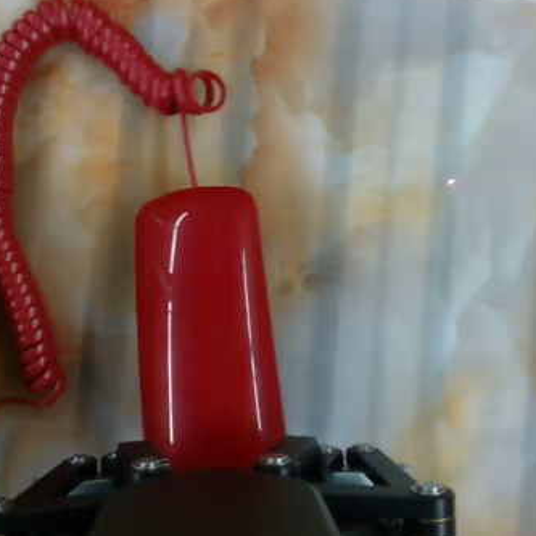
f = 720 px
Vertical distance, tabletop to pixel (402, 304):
0.0 cm
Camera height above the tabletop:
27.4 cm
